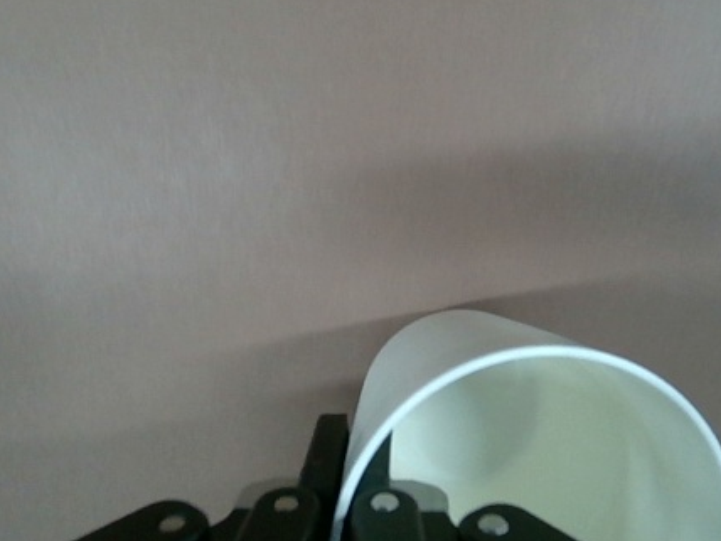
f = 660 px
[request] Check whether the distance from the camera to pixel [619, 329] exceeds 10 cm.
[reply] yes
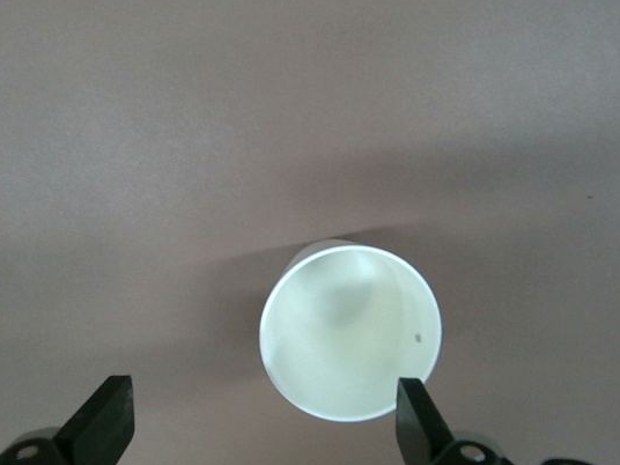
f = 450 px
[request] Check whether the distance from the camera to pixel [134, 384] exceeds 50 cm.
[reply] no
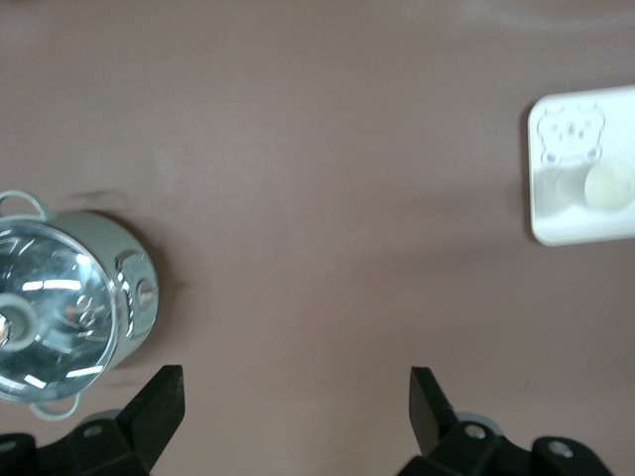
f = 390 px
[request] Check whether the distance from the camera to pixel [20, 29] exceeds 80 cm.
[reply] no
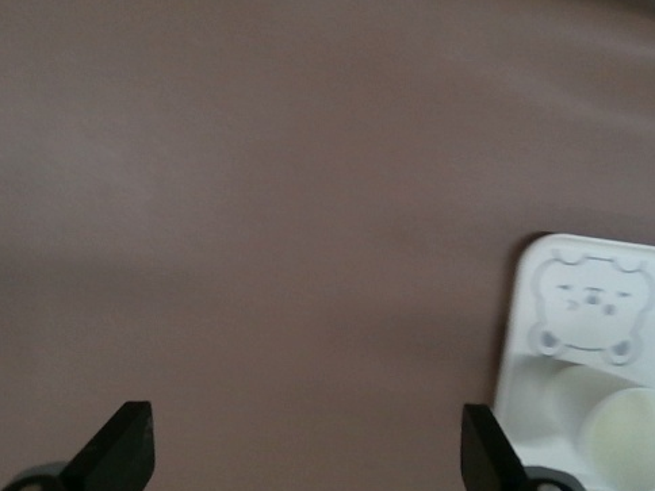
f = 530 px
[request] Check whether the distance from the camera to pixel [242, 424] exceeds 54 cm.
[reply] no
